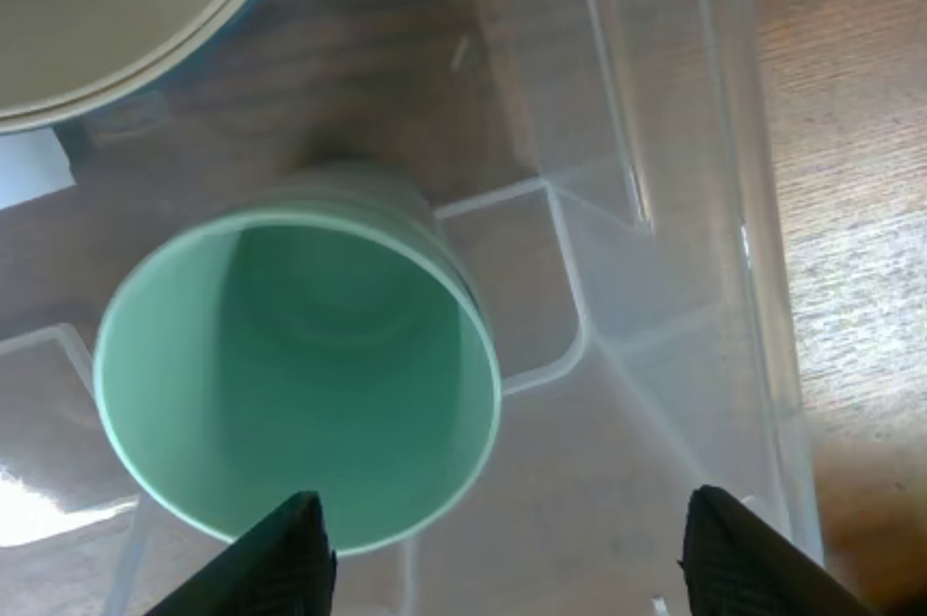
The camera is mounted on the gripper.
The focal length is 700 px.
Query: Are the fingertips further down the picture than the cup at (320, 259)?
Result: Yes.
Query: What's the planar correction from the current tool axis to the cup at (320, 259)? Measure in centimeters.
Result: Go 6.5cm to the left and 2.6cm down.
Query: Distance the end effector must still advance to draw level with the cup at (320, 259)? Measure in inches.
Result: Looks like 5.7in.
